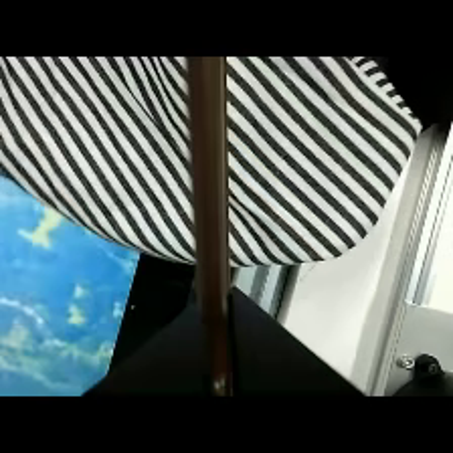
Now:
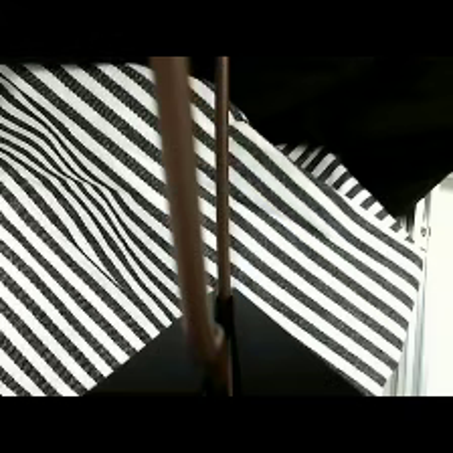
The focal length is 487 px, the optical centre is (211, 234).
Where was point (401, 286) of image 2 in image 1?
[390, 149]
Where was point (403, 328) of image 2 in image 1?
[386, 187]
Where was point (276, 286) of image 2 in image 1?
[279, 132]
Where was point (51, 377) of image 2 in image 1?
[97, 184]
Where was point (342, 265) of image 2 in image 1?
[341, 125]
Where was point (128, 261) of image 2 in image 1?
[165, 102]
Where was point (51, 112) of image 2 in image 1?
out of view
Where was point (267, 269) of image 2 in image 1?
[274, 117]
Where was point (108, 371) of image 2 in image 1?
[140, 188]
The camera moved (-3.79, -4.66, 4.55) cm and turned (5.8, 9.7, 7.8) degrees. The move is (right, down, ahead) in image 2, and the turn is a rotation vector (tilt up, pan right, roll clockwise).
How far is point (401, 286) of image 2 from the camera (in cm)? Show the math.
Match in image 1: (390, 149)
Lens distortion: small
Corrected for the turn = (390, 149) rotated by (-5.8, -9.7, -7.8) degrees = (290, 185)
Shift in x = 290 - 401 = -111 px
Pixels from centre = 290 - 211 = 79 px
Depth = (focal length * move right - pixels from centre * move ahead) / shift = (487 * (-3.79) - 79 * 4.55) / (-111) = (-1845.73 - 359.45) / (-111) = -2205.18 / (-111) = 19.9 cm
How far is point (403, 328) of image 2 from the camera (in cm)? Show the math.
Match in image 1: (386, 187)
Lens distortion: small
Corrected for the turn = (386, 187) rotated by (-5.8, -9.7, -7.8) degrees = (293, 221)
Shift in x = 293 - 403 = -110 px
Pixels from centre = 293 - 211 = 82 px
Depth = (focal length * move right - pixels from centre * move ahead) / shift = (487 * (-3.79) - 82 * 4.55) / (-110) = (-1845.73 - 373.1) / (-110) = -2218.83 / (-110) = 20.2 cm
